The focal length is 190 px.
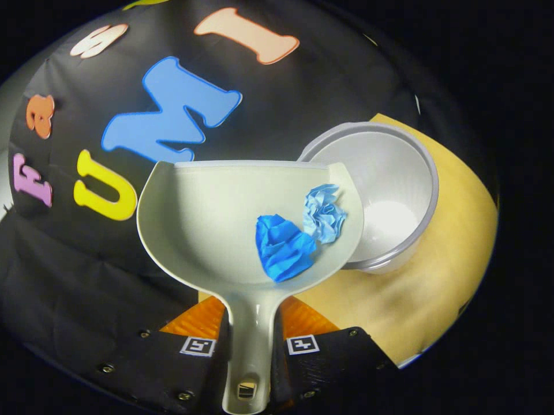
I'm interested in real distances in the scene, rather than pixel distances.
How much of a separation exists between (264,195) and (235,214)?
32 millimetres

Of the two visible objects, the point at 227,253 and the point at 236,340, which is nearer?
the point at 236,340

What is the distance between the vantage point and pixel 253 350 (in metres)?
0.08

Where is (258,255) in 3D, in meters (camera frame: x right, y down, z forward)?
(-0.014, 0.043, 0.148)

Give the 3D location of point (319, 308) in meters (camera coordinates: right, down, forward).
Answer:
(0.107, 0.255, 0.369)

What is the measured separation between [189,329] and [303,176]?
165mm

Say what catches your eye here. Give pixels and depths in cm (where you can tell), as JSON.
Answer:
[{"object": "dustpan", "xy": [210, 219], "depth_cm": 15.5}, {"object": "dark blue crumpled paper", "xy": [282, 247], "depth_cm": 14.8}, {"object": "wooden worktop", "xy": [441, 277]}, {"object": "pale blue crumpled paper", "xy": [323, 213], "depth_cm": 16.3}, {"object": "garbage bin", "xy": [407, 196]}]

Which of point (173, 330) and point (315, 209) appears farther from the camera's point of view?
point (315, 209)

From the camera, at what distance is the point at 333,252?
0.470ft

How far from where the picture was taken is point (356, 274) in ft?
1.24

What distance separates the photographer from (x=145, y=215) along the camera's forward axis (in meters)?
0.13

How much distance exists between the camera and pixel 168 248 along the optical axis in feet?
0.42

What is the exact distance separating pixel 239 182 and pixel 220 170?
23mm

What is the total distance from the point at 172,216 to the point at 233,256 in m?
0.07

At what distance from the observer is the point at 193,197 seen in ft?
0.52

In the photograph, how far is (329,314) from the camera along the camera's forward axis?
351 mm

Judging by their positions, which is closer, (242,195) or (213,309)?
(213,309)

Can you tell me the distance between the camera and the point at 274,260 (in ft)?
0.46
